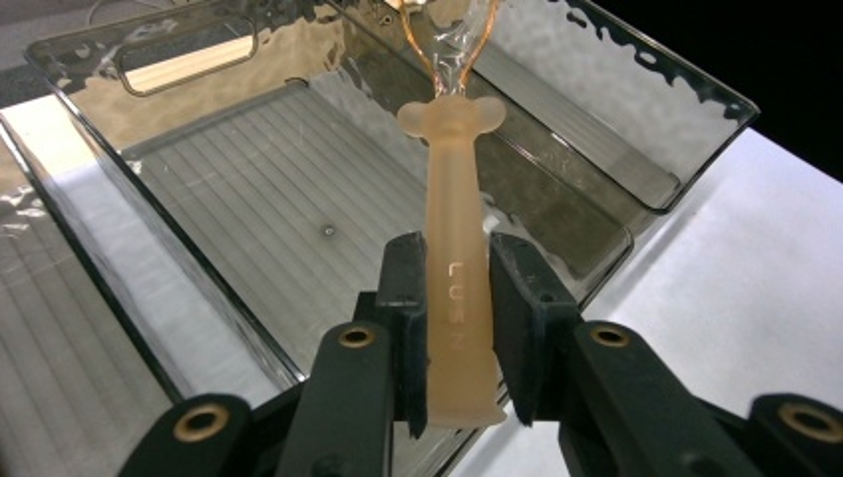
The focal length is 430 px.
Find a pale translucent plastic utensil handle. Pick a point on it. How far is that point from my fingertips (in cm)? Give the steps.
Where the fingertips would meet: at (458, 267), depth: about 11.4 cm
Pale translucent plastic utensil handle: at (454, 118), depth: about 9.2 cm
Ahead = object depth - fingertip depth = 9.2 - 11.4 = -2.2 cm
Right of the fingertips: about -0.3 cm
Down from the fingertips: about -3.3 cm
Total distance = sqrt(ahead^2 + right^2 + down^2) = sqrt((-2.2)^2 + (-0.3)^2 + (-3.3)^2) = 4.0 cm
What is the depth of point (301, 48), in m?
0.313
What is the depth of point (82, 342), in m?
0.201
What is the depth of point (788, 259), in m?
0.322
